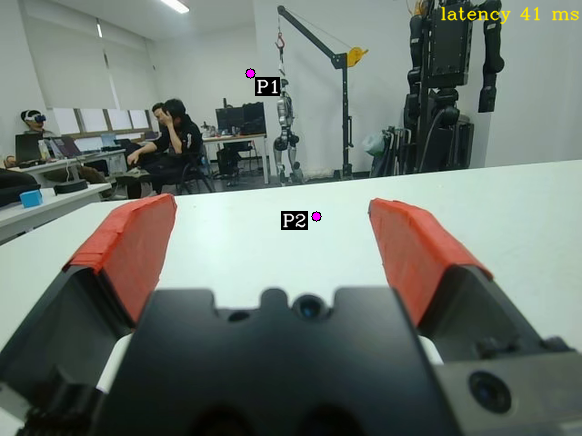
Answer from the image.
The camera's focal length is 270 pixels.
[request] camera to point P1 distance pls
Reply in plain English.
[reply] The distance from the camera to point P1 comes out to 436cm.
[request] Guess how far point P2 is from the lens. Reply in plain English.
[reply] The photo places point P2 at a depth of 50cm.
